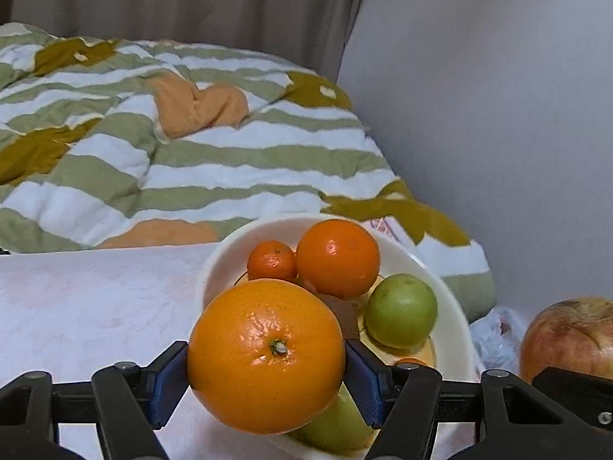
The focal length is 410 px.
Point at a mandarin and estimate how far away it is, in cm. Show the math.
Location: (272, 261)
Opposite edges: (247, 259), (296, 261)
Size in pixels = √((296 - 247)² + (261 - 259)²) = 49 px
Physical size ≈ 3.4 cm
Distance from the camera = focal length · physical size / size in pixels = 410 · 3.4 / 49 = 28.4 cm
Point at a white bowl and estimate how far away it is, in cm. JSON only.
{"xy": [452, 313], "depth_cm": 29.3}
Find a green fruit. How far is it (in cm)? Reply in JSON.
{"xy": [401, 310], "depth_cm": 26.8}
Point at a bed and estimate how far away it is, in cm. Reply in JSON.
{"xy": [21, 307], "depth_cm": 24.4}
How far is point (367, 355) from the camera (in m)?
0.128
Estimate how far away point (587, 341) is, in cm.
12.8
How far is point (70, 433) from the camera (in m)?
0.200
